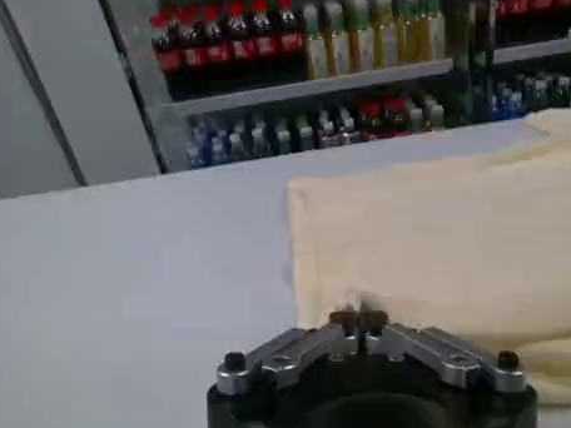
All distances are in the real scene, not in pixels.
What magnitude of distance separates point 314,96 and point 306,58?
0.248 meters

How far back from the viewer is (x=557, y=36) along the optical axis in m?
1.174

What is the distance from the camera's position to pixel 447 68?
1.224 meters

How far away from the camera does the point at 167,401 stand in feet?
0.860

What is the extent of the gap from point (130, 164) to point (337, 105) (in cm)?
107.6

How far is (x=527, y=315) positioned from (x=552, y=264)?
2.43 inches

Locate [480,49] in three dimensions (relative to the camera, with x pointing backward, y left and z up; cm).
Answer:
(-111.7, -55.4, 47.0)

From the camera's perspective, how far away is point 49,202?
590mm

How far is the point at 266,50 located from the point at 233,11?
143mm

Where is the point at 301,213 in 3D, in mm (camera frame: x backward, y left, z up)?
(-432, -18, 1)

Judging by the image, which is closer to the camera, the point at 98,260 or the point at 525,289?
the point at 525,289

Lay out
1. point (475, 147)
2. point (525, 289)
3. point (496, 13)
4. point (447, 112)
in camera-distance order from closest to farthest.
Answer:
point (525, 289), point (475, 147), point (496, 13), point (447, 112)

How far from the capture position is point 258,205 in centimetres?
46.6

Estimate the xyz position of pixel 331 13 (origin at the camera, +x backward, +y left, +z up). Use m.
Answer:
(-1.195, -0.136, 0.586)

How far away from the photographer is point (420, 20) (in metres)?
1.184

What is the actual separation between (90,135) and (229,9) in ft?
3.468

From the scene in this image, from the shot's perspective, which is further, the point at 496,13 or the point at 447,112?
the point at 447,112

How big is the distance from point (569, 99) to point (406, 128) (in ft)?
1.787

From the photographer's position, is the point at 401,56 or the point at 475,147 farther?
the point at 401,56

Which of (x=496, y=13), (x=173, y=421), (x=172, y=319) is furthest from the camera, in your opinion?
(x=496, y=13)

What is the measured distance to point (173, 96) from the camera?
4.285 feet

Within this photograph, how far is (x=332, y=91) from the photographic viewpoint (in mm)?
1475

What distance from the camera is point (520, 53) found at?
1.202 m
